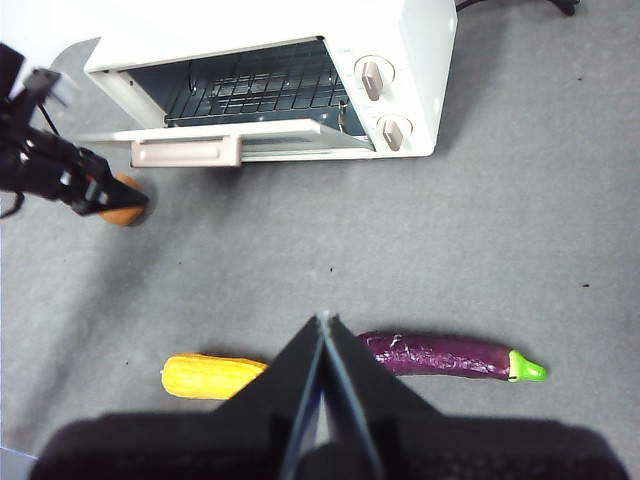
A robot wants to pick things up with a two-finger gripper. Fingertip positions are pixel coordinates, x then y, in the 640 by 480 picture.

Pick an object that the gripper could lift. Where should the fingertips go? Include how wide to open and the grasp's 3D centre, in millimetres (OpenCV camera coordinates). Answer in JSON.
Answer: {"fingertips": [[450, 391], [451, 329]], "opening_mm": 55, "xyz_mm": [110, 109, 407]}

